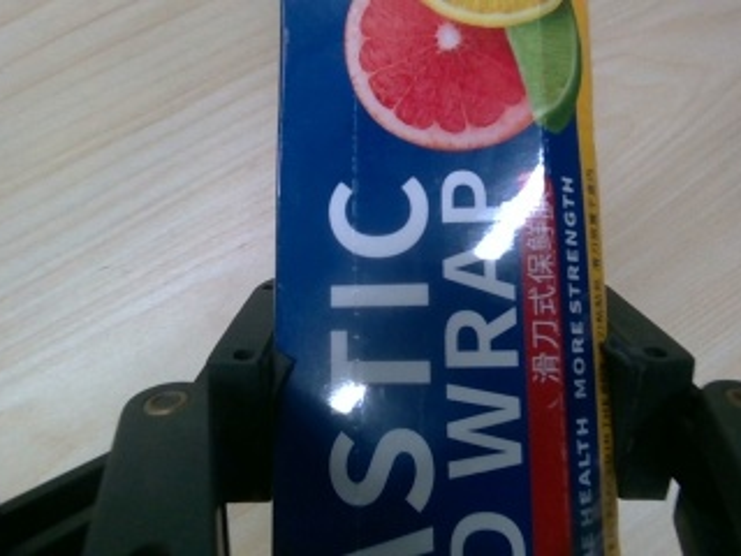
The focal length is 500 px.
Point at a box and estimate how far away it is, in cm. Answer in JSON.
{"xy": [443, 457], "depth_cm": 7.2}
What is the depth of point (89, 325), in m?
0.165
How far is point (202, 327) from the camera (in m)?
0.170
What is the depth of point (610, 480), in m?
0.074
